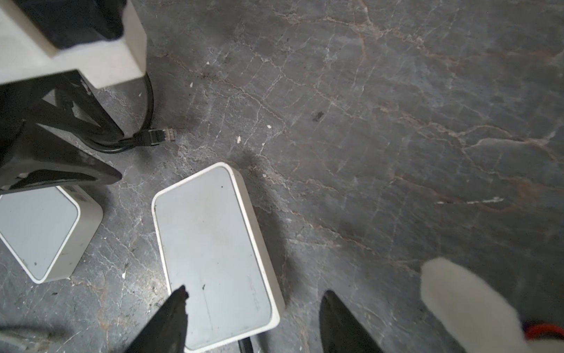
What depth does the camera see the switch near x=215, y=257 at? About 15.4cm from the camera.
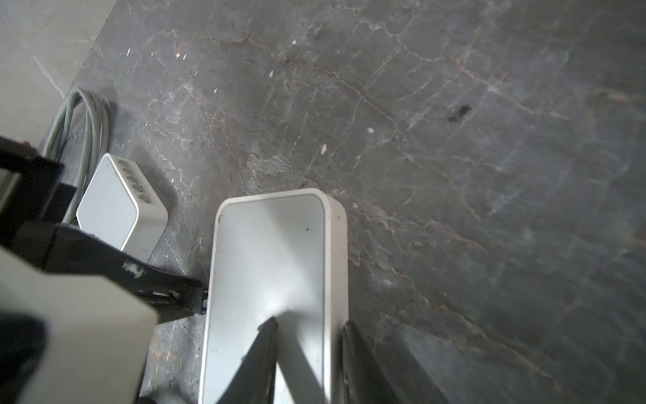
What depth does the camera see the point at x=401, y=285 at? About 9.7cm from the camera.
